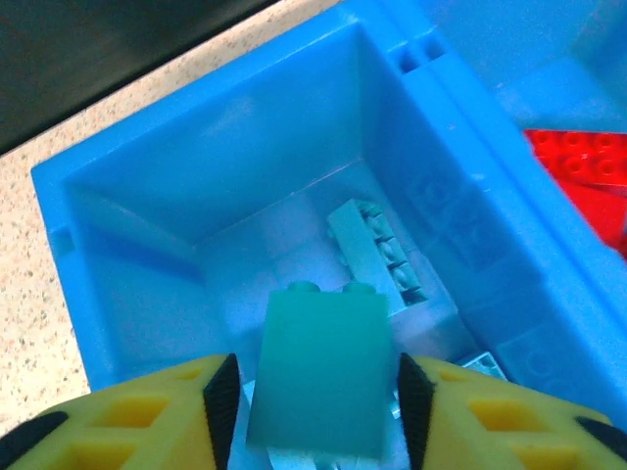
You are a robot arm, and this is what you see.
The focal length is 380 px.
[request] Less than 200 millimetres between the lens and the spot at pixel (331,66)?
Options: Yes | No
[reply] Yes
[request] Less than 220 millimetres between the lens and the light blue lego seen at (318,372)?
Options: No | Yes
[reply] Yes
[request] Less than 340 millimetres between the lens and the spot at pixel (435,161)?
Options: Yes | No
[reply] Yes
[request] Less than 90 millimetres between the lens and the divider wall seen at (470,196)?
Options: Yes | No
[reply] No
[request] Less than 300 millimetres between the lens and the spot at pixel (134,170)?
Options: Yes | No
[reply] Yes
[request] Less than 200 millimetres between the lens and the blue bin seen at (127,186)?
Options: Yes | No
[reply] Yes
